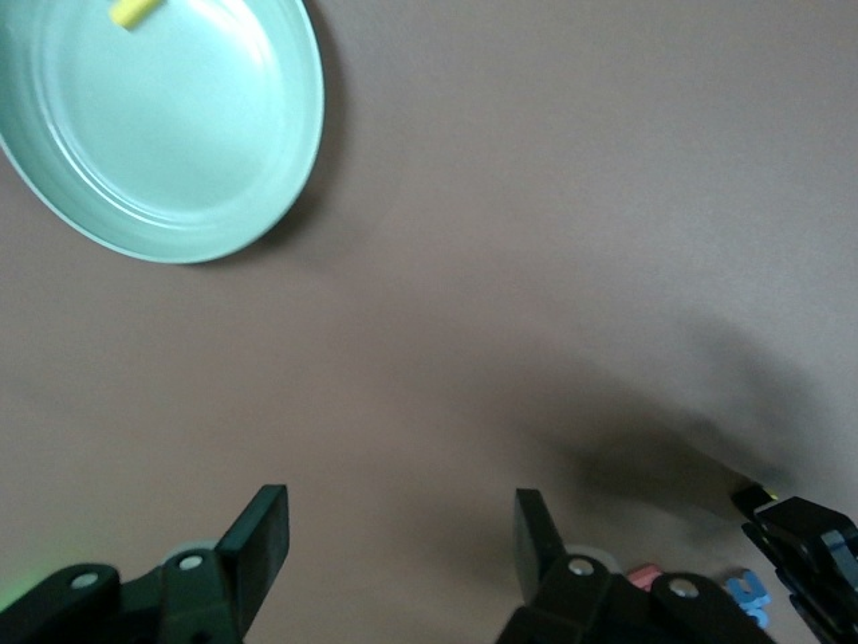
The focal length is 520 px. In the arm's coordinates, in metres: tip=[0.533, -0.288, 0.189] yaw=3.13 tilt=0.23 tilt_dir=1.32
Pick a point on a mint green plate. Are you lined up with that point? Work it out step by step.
Mint green plate: pixel (168, 133)
Spot straight below the gripper: (432, 329)
Gap right in the image ≈ -0.158 m
Gap up in the image ≈ 0.129 m
Image right, in the arm's axes = (cos(yaw), sin(yaw)) = (cos(3.13), sin(3.13)) = (-1.000, 0.012)
Image up, in the arm's axes = (-sin(yaw), cos(yaw)) = (-0.012, -1.000)
Move = gap right × image right + gap up × image up = -0.158 × (-1.000, 0.012) + 0.129 × (-0.012, -1.000) = (0.156, -0.131) m
New position = tip + move = (0.533, -0.288) + (0.156, -0.131) = (0.689, -0.419) m
Length of the move = √(0.156² + (-0.131)²) = 0.204 m
Lined up (within 0.02 m)? 0.204 ≥ 0.02, so no
